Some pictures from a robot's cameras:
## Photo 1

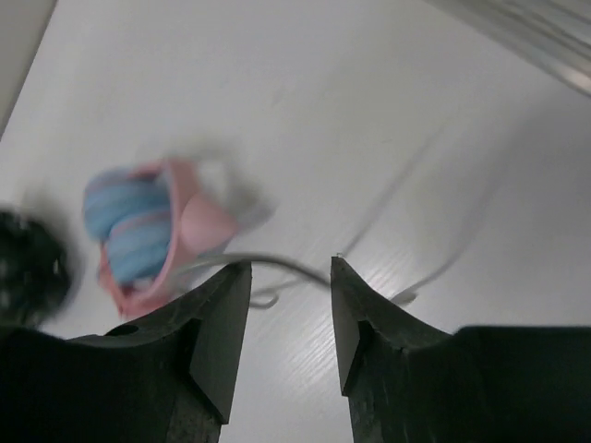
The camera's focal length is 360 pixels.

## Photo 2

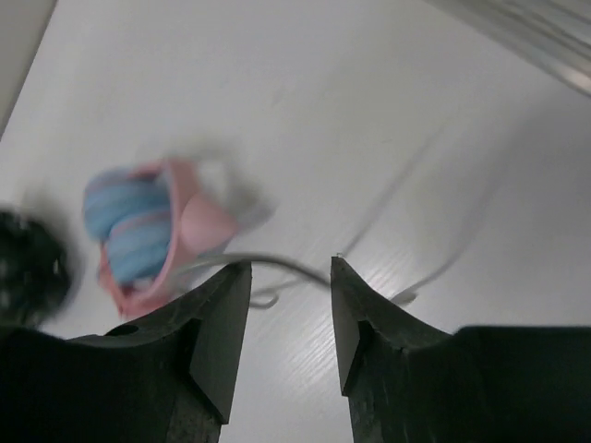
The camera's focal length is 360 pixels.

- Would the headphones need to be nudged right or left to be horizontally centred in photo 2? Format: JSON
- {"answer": "right"}
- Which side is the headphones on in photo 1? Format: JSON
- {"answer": "left"}
